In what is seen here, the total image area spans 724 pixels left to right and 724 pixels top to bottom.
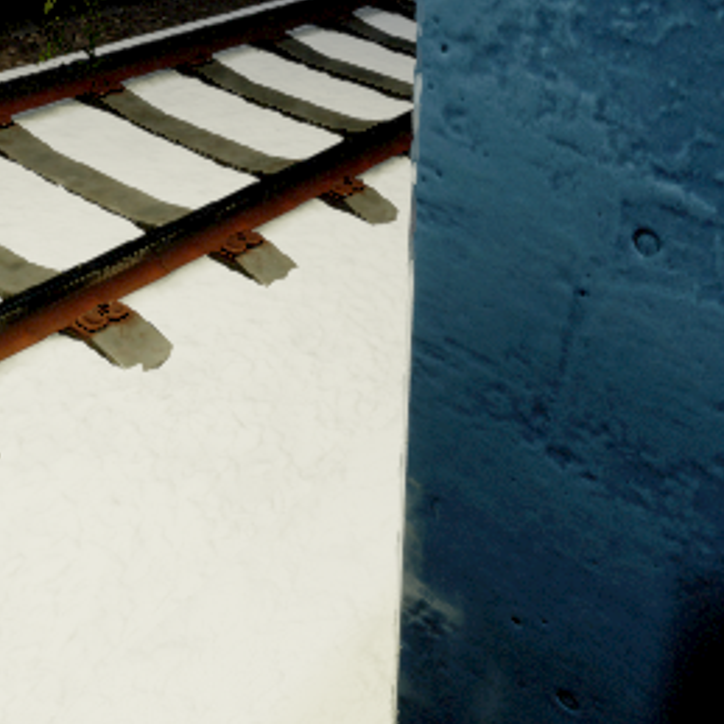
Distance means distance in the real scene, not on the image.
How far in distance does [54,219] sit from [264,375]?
1.73 m

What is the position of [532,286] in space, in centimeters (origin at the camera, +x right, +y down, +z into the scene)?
(27, -12, 141)

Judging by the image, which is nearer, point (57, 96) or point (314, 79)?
point (57, 96)

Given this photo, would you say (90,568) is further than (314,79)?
No

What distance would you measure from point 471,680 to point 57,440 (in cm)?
209

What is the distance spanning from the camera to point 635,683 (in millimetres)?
1726

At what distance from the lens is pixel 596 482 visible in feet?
5.03

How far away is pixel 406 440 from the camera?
5.98ft

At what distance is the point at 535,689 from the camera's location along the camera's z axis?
194 cm

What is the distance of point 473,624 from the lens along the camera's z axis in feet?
6.47

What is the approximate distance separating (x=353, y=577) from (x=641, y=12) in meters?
2.52

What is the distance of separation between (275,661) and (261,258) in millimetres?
1984

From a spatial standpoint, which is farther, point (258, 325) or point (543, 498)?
point (258, 325)

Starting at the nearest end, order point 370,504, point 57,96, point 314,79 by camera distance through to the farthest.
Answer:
point 370,504 → point 57,96 → point 314,79

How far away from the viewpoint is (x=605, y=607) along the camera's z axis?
5.51 feet

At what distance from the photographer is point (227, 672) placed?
304 centimetres

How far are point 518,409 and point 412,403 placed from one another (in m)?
0.25

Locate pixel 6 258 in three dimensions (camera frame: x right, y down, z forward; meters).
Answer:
(-1.65, -0.52, 4.54)

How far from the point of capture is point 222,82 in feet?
20.6

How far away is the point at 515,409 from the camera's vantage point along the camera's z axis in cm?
158

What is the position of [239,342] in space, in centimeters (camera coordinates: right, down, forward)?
(-51, -11, 405)

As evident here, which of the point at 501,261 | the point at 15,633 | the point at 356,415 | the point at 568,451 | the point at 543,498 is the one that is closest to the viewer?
the point at 501,261

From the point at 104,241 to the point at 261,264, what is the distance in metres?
0.85
